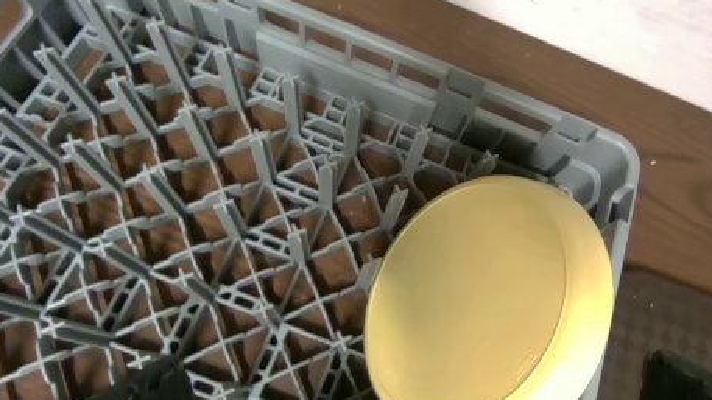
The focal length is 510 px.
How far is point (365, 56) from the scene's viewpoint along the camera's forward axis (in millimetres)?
423

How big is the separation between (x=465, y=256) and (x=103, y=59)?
361mm

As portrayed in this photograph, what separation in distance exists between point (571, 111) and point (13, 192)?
501mm

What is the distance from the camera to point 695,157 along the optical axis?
1.608 feet

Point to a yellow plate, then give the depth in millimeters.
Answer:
[493, 304], 292 millimeters

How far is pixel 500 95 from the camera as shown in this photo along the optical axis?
1.256 ft

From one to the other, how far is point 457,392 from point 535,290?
0.243 ft

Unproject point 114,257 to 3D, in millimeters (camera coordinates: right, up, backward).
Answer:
(-178, -43, -396)

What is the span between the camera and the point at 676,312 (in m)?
0.43

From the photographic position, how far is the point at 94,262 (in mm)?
413

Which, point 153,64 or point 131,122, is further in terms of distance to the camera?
point 153,64

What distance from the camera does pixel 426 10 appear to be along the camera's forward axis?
53.0 cm

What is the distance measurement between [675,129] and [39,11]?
0.60 metres

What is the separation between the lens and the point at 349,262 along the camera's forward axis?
42.3 centimetres

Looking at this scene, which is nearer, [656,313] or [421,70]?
[421,70]

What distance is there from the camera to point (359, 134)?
41.7 cm

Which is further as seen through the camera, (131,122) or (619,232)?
(131,122)

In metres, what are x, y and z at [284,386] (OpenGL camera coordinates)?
(-0.053, -0.141, -0.387)

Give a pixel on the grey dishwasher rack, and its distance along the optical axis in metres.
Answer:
(64, 16), 0.457 metres
